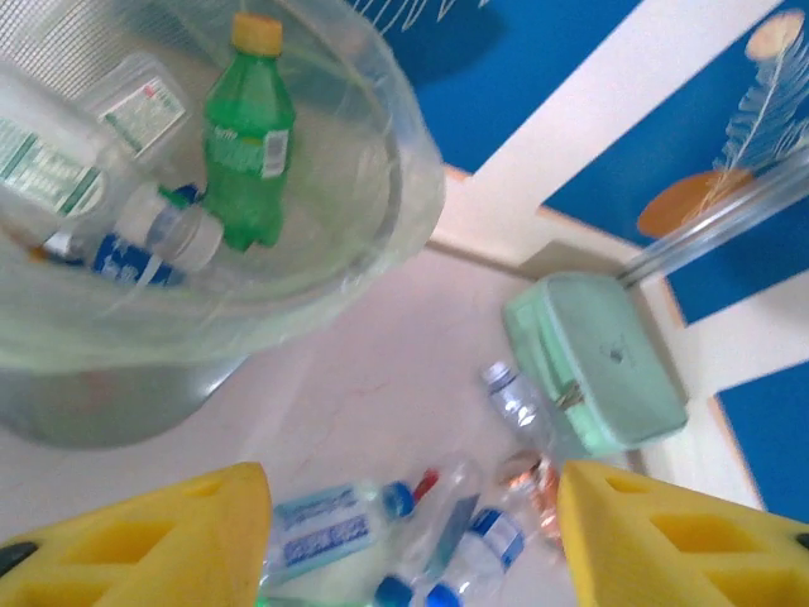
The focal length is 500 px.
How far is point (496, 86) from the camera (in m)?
0.535
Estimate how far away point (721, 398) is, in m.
0.726
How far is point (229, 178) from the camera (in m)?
0.341
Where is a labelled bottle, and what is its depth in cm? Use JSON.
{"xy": [427, 540], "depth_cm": 45.5}
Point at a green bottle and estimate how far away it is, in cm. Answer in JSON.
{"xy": [248, 106], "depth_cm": 31.9}
